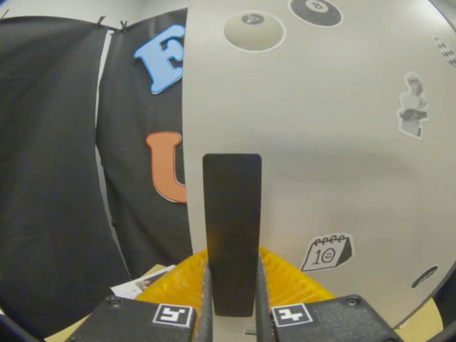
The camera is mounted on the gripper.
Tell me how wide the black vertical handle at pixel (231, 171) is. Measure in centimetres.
3.1 cm
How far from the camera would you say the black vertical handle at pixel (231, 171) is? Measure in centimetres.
I'd estimate 11.5 cm.
